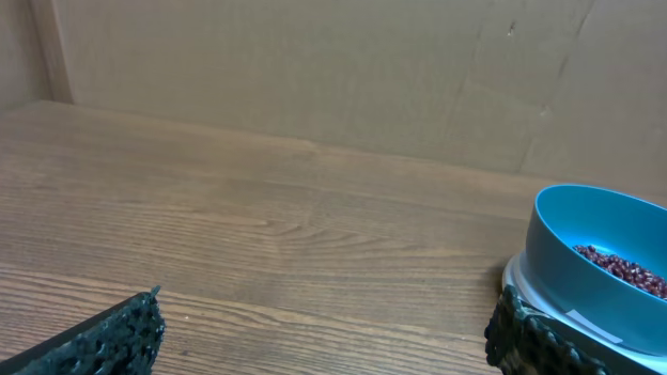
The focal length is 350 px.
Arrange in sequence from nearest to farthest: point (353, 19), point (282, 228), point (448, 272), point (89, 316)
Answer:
point (89, 316) → point (448, 272) → point (282, 228) → point (353, 19)

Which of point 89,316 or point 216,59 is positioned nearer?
point 89,316

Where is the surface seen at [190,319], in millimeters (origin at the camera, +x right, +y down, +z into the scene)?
(-113, 105, 271)

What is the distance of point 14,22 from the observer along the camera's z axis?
0.526m

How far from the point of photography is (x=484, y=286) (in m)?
0.352

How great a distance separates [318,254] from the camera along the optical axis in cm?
35.8

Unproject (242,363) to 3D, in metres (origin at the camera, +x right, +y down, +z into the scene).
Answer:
(-0.066, 0.127, 0.246)

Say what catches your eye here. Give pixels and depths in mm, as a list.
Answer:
- cardboard wall (310,71): 555 mm
- bowl (589,264): 240 mm

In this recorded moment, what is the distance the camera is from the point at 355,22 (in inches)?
20.34

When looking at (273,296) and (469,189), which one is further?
(469,189)

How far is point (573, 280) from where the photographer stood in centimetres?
25.5

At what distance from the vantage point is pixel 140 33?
540 millimetres

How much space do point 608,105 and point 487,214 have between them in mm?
298

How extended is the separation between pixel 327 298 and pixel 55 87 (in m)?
0.613

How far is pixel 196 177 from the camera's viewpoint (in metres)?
0.453

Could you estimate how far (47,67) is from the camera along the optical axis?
575 millimetres

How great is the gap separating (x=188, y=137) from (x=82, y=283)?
31.5 cm

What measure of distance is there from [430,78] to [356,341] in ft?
1.397
